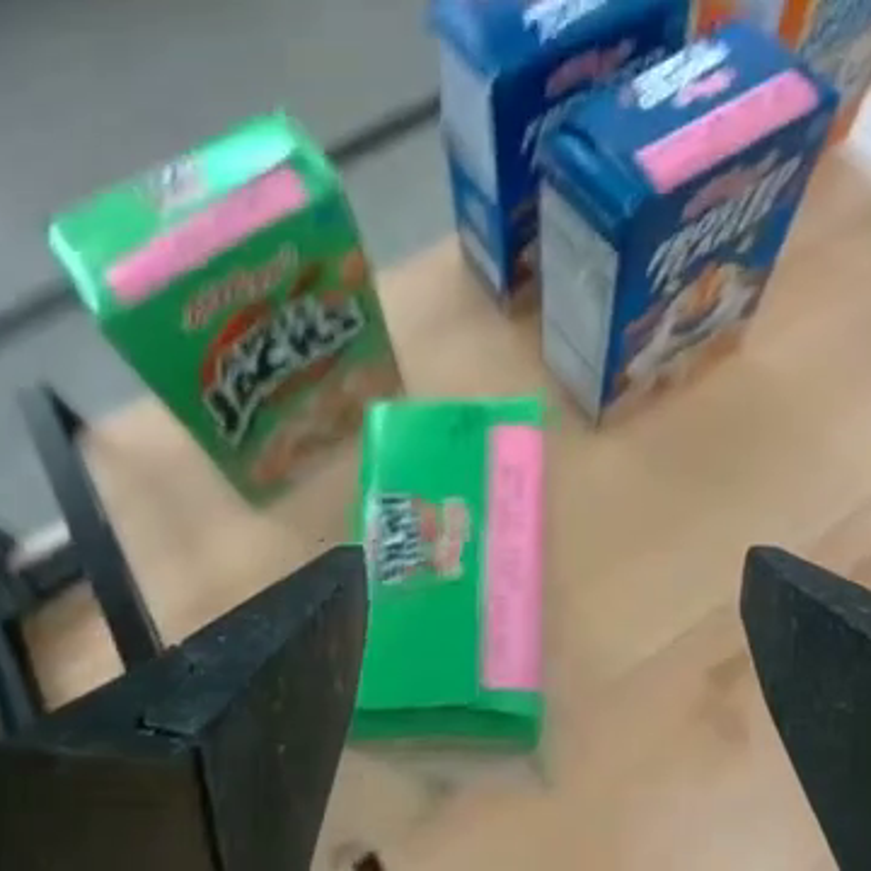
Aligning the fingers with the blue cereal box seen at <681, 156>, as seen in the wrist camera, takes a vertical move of 2 inches up.
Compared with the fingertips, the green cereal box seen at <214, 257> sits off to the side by 3 inches to the left.
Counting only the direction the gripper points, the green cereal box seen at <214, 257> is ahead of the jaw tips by 4 inches.
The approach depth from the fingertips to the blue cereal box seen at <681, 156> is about 5 inches.
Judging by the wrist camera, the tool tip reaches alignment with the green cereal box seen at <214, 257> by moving up.
